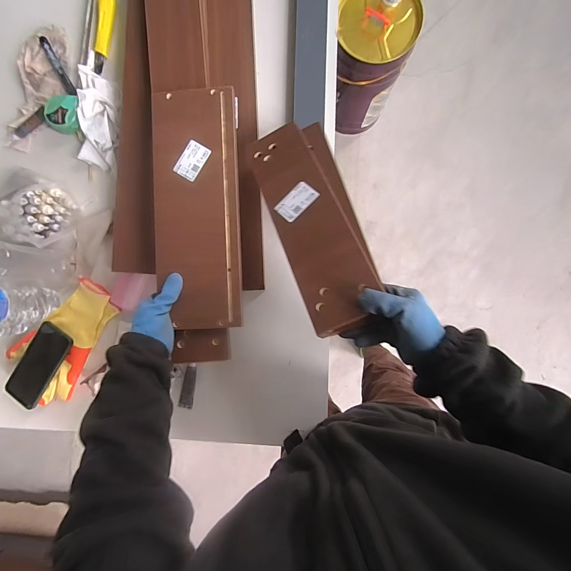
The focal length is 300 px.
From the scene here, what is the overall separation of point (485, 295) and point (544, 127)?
81.1 cm

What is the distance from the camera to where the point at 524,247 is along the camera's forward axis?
4.474ft

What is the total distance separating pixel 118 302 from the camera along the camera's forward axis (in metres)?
0.582

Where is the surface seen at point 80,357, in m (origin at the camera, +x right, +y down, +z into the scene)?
(-0.402, 0.141, 0.578)

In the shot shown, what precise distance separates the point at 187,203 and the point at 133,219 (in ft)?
0.447

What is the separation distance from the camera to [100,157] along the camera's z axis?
0.594m

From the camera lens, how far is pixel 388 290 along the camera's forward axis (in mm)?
395

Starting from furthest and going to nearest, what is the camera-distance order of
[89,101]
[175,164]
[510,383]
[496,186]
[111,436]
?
[496,186]
[89,101]
[175,164]
[111,436]
[510,383]

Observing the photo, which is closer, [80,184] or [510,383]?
[510,383]

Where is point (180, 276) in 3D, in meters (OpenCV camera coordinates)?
(-0.171, -0.014, 0.483)

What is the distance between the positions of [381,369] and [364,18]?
3.597ft

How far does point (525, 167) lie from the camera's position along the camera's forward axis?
1.382 metres

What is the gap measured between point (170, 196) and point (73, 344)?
34.8 cm

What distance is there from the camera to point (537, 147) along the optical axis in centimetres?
138.6

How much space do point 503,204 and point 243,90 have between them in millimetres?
1300

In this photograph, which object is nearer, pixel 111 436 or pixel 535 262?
pixel 111 436

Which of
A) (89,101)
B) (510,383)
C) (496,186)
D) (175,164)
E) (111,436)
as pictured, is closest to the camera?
(510,383)

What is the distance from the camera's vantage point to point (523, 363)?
55.65 inches

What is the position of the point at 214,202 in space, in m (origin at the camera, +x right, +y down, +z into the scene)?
(-0.117, -0.136, 0.490)

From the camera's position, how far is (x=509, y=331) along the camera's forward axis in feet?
4.505

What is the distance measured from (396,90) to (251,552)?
69.05 inches

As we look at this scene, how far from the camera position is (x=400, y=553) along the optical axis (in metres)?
0.178

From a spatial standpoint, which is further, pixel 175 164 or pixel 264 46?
pixel 264 46
